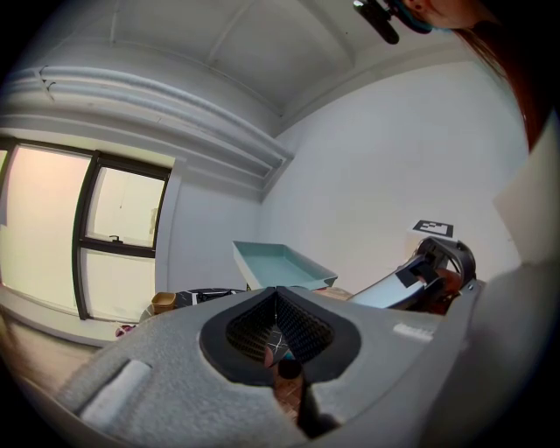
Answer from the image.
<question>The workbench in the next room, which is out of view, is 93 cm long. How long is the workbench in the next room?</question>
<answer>The workbench in the next room is 93 cm long.</answer>
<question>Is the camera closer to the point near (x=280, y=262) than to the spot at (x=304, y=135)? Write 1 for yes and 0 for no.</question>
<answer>1</answer>
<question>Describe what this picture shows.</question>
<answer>A wide-angle view from a gripper shows a white room with a large window on the left, pipes near the ceiling, a pale green tray-like object in the middle, and part of a person at the upper right.</answer>
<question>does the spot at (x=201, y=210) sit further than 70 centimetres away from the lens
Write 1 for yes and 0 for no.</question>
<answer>1</answer>
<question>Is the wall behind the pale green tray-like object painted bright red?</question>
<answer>No, the wall is white.</answer>
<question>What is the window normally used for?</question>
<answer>It is used to let in light and, when opened, fresh air.</answer>
